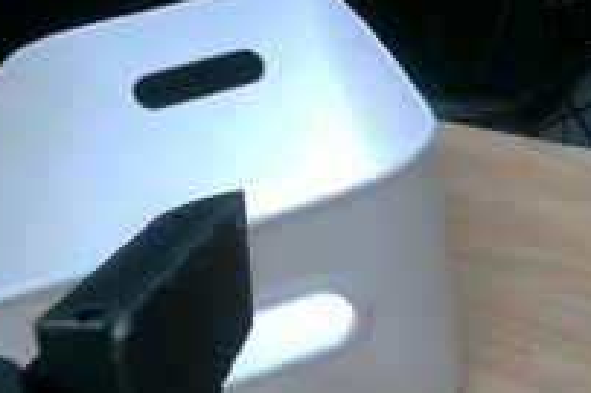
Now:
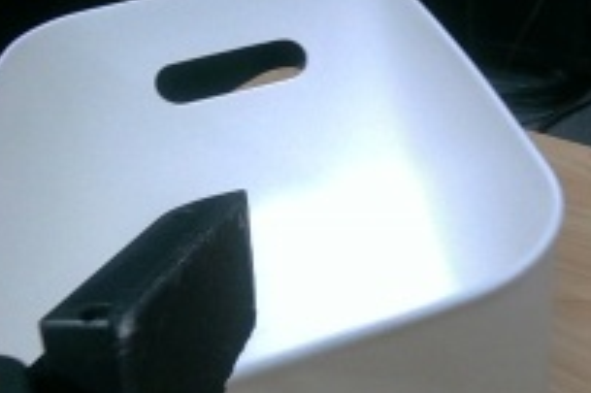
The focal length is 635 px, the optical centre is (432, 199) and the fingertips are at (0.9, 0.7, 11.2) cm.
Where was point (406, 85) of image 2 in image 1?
[346, 82]
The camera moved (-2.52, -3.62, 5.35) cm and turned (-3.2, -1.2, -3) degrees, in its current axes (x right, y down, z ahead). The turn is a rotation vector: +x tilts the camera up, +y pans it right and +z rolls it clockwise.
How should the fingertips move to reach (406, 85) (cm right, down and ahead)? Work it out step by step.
Same point in image 1: (346, 82)
Lens distortion: small
With the camera's turn undone = (346, 82) rotated by (3.2, 1.2, 3) degrees = (366, 41)
Parallax in y = 41 - 85 = -44 px
Pixels from centre = 41 - 199 = -158 px
Depth = (focal length * move down - pixels from centre * move ahead) / parallax = (635 * (-3.62) - (-158) * 5.35) / (-44) = (-2298.7 - (-845.3)) / (-44) = -1453.4 / (-44) = 33.0 cm
Right of the camera = (x - centre x) * depth / focal length = (406 - 432) * 33.0 / 635 = -1.4 cm
Down from the camera = (y - centre y) * depth / focal length = (85 - 199) * 33.0 / 635 = -5.9 cm
From the fingertips = (right, down, depth) - fingertips = (-1.4, -5.9, 33.0) - (0.9, 0.7, 11.2) = (-2.3, -6.6, 21.8) cm
Between the fingers? no
